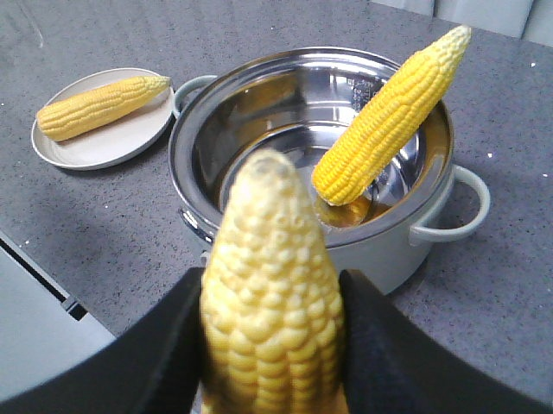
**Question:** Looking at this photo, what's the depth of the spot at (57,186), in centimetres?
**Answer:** About 54.4 cm from the camera.

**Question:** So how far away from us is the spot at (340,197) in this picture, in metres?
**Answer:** 0.382 m.

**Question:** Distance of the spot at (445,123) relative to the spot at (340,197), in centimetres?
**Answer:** roughly 10.5 cm

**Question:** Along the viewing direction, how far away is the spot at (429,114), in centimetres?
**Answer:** About 36.4 cm.

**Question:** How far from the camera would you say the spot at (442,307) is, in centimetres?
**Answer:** Roughly 39.6 cm.

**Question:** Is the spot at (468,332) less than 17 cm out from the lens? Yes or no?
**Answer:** No

